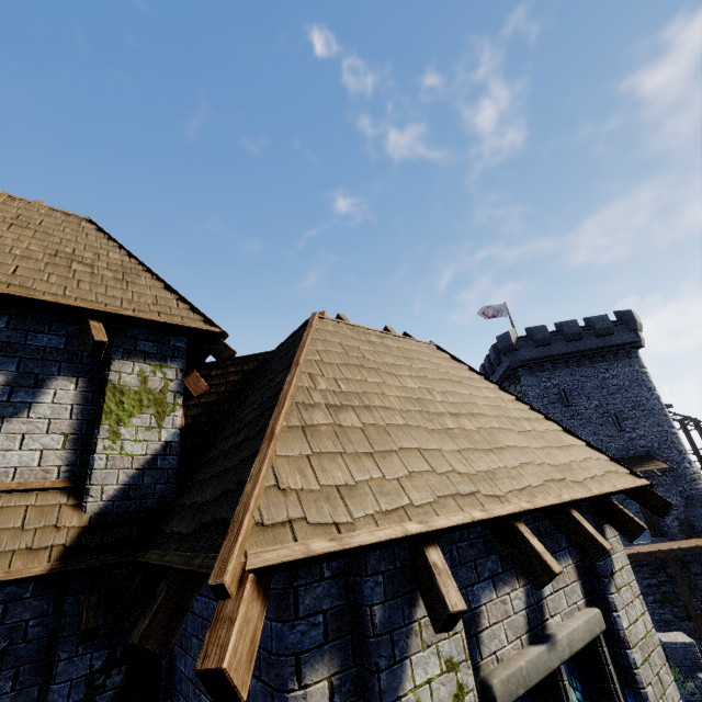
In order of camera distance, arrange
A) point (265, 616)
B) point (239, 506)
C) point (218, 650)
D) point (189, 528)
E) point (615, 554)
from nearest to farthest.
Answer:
point (218, 650) < point (239, 506) < point (265, 616) < point (189, 528) < point (615, 554)

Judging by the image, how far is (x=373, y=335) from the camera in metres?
6.30

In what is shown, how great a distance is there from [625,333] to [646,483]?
30.3 meters

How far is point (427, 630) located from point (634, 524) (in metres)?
3.88

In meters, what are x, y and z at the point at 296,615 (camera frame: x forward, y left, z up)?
(2.42, 0.37, -1.83)

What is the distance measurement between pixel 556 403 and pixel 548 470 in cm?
2814

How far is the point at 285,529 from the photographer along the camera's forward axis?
2.23 metres

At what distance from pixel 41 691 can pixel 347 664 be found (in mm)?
3465

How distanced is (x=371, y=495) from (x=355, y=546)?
54 centimetres

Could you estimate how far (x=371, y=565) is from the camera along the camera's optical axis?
8.76ft

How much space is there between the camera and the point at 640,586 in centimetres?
2308

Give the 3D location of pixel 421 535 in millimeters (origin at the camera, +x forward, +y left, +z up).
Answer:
(2701, -544, -1422)

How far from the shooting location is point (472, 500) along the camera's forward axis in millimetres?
3359

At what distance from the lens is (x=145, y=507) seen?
4.43 meters

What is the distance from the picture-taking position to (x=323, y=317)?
229 inches

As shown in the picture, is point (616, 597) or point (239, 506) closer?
point (239, 506)

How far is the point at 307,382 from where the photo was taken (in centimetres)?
384

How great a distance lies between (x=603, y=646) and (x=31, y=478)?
697 centimetres

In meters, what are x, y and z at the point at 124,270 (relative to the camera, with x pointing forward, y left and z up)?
(5.99, 3.86, 1.38)

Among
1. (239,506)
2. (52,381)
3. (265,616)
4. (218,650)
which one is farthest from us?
(52,381)

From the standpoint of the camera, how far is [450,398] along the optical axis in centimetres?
530

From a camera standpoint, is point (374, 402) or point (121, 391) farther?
point (121, 391)

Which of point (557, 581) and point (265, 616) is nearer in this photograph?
point (265, 616)
